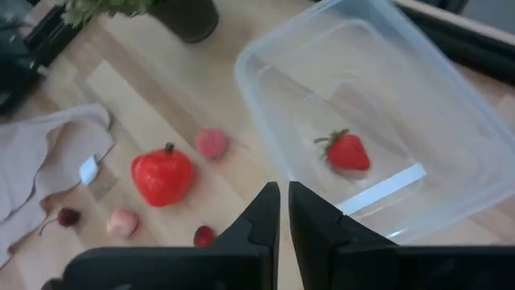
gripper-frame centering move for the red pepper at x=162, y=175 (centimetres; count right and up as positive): -10, -6
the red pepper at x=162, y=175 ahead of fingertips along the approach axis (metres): 0.13
